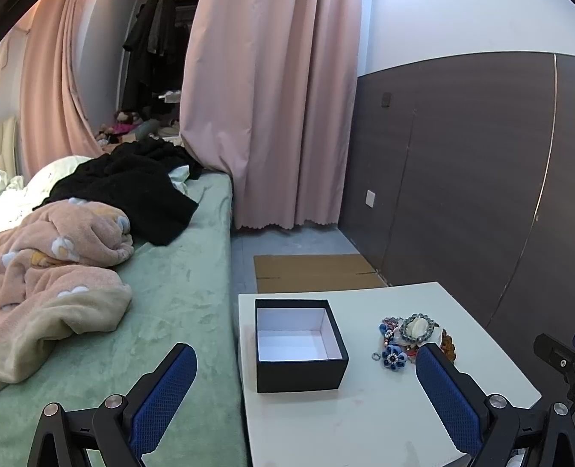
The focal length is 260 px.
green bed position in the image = (173, 295)
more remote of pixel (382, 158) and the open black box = pixel (382, 158)
